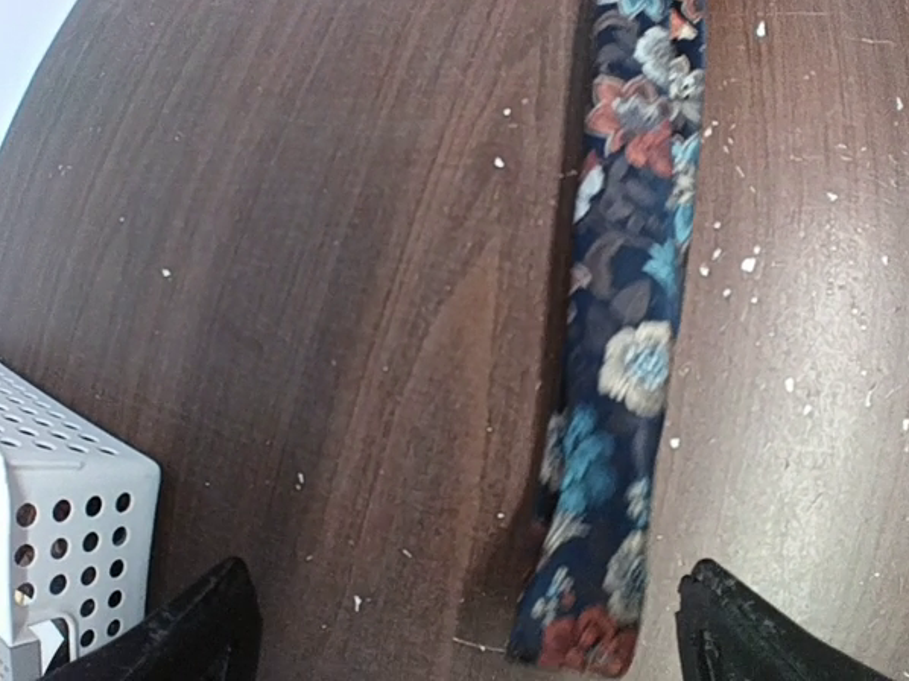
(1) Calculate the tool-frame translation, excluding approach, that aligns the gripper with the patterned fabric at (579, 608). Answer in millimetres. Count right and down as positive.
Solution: 32, 40
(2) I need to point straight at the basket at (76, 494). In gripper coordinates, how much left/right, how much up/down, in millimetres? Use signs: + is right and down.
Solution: -135, 21
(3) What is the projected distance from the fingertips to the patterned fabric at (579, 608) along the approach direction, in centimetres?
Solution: 2.3
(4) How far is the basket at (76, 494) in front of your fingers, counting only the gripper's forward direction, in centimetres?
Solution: 3.6
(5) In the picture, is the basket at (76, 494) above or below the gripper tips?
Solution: above
